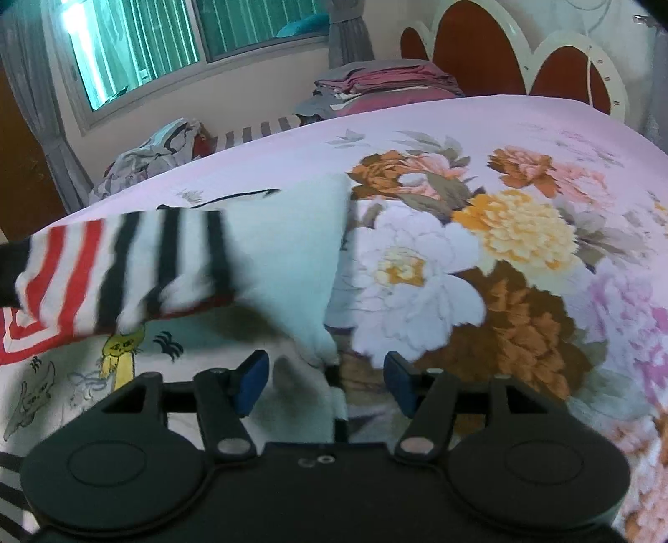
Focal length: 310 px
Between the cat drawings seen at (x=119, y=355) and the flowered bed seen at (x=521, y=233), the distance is 34 centimeters.
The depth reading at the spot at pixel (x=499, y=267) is 20 centimeters.
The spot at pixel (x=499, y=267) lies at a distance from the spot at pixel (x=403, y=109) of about 38 centimeters.
